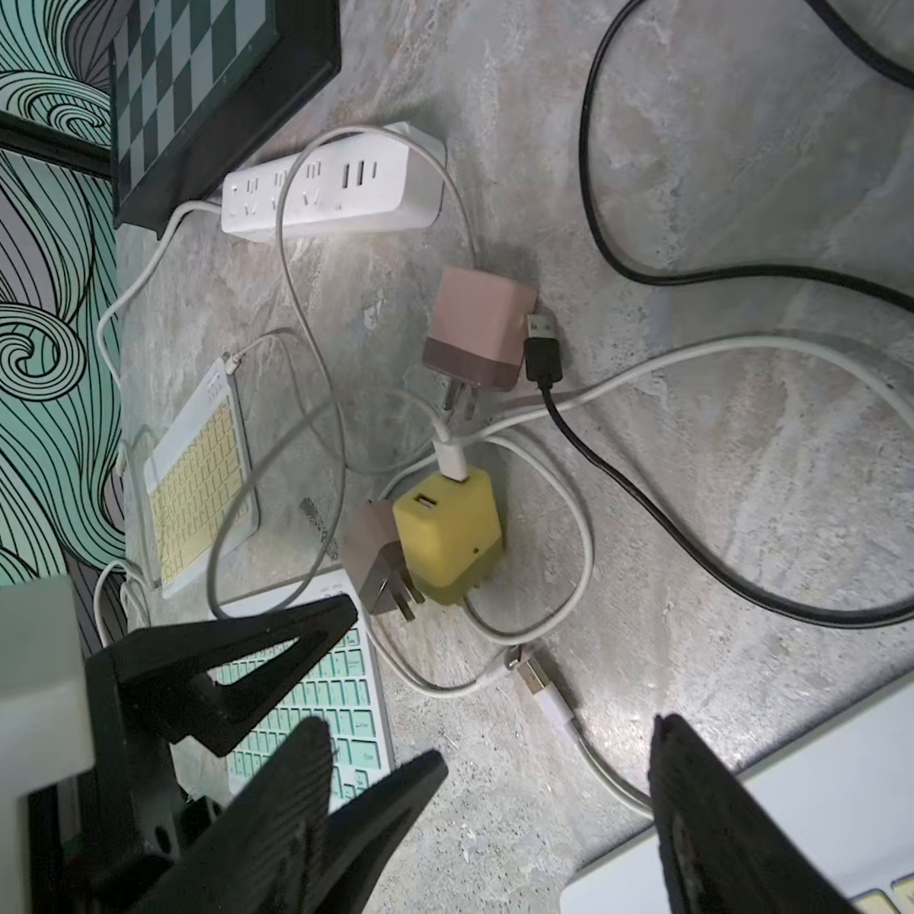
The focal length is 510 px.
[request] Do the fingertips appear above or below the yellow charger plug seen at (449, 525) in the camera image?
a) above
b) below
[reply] b
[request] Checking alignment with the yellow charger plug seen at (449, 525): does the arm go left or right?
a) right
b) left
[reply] b
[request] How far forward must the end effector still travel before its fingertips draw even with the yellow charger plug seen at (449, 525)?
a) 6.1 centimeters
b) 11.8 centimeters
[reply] b
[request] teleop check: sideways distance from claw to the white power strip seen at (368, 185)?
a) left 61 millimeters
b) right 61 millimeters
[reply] a
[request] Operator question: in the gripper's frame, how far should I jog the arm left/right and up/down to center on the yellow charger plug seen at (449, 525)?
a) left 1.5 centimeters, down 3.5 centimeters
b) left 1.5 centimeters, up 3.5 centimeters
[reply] a
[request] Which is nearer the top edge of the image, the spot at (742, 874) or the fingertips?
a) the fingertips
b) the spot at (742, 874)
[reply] a
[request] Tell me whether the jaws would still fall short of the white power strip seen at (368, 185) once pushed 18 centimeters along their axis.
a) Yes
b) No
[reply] a
